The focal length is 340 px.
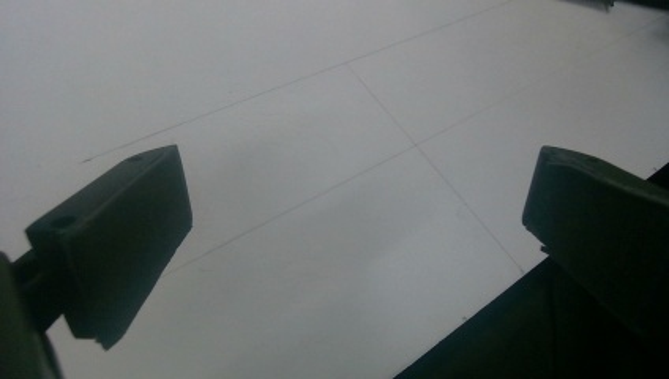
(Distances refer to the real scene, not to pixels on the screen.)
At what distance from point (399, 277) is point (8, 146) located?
25.4 cm

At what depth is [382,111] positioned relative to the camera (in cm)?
25.7

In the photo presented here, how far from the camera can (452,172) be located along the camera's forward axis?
238 millimetres

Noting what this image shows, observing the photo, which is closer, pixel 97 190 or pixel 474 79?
pixel 97 190

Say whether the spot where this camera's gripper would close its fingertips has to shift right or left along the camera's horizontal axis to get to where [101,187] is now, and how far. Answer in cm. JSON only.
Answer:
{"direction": "left", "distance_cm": 5.1}

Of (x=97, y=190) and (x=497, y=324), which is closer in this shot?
(x=97, y=190)

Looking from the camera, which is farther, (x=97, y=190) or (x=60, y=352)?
(x=60, y=352)

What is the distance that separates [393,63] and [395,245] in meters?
0.158

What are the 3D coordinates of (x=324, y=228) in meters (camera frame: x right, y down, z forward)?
(-0.006, 0.023, 0.209)

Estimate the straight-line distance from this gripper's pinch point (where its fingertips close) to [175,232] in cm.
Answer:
5.2

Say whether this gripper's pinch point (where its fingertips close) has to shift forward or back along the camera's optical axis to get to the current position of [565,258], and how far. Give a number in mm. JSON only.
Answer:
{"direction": "back", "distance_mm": 29}

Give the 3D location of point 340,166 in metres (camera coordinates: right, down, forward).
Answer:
(0.004, -0.016, 0.231)

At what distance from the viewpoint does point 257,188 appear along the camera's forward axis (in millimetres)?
216

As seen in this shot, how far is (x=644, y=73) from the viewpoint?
310 millimetres

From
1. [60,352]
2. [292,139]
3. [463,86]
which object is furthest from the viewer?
[463,86]

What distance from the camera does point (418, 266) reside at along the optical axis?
0.203 metres

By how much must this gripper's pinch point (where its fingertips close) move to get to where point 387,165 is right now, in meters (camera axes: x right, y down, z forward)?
(0.031, -0.012, 0.127)

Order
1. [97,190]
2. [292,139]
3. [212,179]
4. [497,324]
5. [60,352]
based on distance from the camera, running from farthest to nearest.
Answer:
[292,139] > [212,179] > [497,324] > [60,352] > [97,190]

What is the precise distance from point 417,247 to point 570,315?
9.7cm

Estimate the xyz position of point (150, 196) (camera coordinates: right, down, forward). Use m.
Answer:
(-0.039, 0.001, 0.073)

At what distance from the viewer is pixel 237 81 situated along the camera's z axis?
257mm

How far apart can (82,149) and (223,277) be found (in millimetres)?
127

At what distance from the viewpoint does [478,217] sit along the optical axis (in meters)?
0.223

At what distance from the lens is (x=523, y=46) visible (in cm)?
31.1

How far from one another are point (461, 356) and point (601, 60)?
0.992 ft

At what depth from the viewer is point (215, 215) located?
0.205 meters

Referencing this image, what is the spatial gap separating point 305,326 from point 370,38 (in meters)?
0.237
